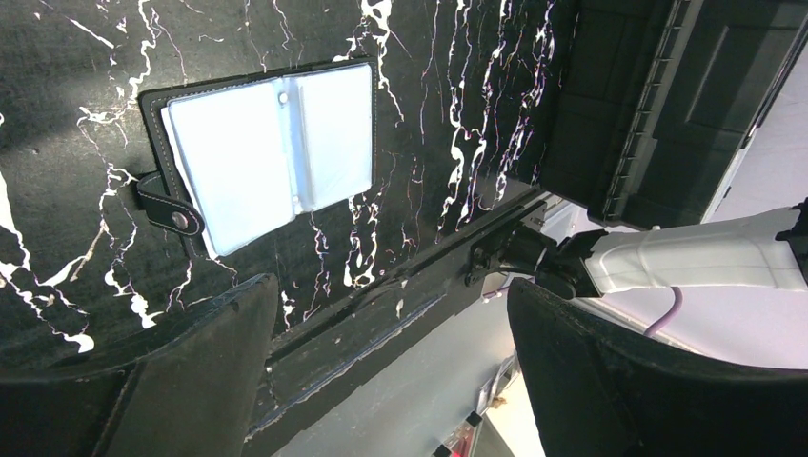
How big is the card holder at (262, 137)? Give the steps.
Real size ≈ 15.9 cm
Edge pixels: (141, 180), (375, 144)
Apparent size = √((375 − 141)² + (180 − 144)²) = 237 px
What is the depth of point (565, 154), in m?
0.561
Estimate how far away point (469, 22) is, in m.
0.355
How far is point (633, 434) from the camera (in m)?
0.070
